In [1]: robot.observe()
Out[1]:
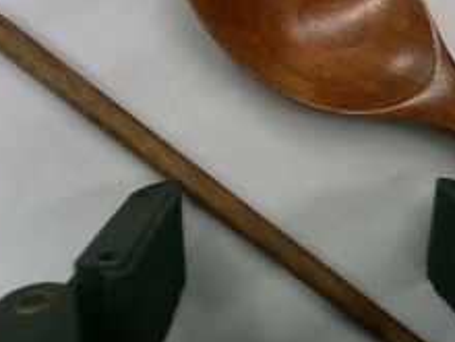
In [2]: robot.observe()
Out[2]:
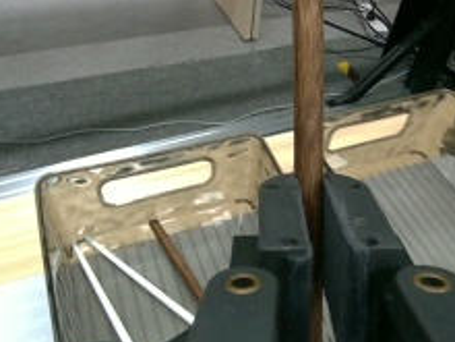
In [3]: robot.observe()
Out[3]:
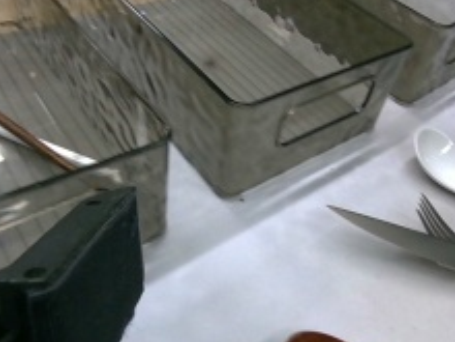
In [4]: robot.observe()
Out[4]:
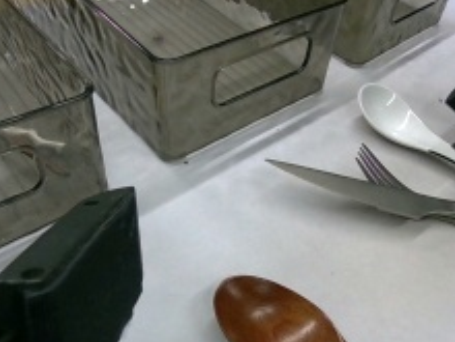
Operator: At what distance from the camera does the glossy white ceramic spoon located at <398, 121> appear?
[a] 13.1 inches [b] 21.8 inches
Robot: [a] 13.1 inches
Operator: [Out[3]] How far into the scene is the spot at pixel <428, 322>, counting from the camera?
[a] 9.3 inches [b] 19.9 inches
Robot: [a] 9.3 inches
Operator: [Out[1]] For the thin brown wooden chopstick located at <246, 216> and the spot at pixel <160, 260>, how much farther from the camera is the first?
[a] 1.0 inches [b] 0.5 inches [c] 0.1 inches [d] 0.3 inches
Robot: [a] 1.0 inches
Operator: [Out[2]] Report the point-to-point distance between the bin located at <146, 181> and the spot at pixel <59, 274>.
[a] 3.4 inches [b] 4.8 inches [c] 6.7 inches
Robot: [a] 3.4 inches
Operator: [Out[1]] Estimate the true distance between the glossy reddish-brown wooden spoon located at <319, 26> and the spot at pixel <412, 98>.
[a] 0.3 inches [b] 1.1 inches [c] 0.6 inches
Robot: [b] 1.1 inches
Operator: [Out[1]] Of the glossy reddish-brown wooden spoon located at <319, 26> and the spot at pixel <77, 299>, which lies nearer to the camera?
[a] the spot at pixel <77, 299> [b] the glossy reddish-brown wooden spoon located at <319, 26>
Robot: [a] the spot at pixel <77, 299>
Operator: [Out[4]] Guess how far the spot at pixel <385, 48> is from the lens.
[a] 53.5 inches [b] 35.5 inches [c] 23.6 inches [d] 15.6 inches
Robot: [d] 15.6 inches
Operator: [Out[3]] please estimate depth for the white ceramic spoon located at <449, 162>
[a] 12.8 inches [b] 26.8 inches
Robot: [a] 12.8 inches
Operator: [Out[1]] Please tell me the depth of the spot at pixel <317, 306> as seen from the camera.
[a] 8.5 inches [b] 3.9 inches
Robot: [b] 3.9 inches
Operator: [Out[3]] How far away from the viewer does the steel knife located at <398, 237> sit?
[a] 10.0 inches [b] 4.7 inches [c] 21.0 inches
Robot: [a] 10.0 inches
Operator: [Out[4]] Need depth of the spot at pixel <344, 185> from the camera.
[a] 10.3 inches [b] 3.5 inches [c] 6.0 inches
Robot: [a] 10.3 inches
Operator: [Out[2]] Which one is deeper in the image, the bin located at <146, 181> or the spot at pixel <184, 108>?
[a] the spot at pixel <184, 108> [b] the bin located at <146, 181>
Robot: [a] the spot at pixel <184, 108>
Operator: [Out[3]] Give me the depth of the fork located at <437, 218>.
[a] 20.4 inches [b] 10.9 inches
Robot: [b] 10.9 inches
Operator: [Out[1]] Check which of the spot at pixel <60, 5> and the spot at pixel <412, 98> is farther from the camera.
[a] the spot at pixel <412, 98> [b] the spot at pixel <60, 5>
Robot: [b] the spot at pixel <60, 5>
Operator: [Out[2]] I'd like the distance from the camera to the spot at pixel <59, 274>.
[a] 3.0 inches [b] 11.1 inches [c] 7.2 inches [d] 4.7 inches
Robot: [b] 11.1 inches
